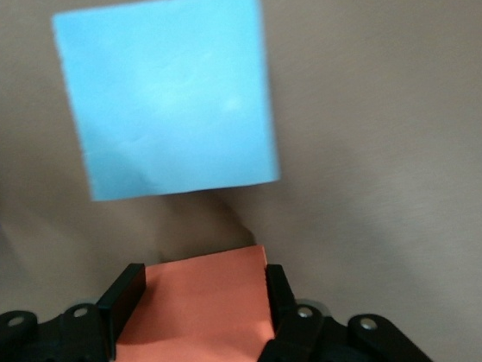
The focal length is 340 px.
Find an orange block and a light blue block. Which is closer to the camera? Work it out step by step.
Orange block: pixel (197, 314), depth ≈ 13.0 cm
Light blue block: pixel (171, 97), depth ≈ 10.2 cm
Depths: 10.2 < 13.0
Closer to the camera: light blue block
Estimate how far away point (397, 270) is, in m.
0.179
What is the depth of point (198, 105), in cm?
10.2
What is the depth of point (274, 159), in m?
0.165
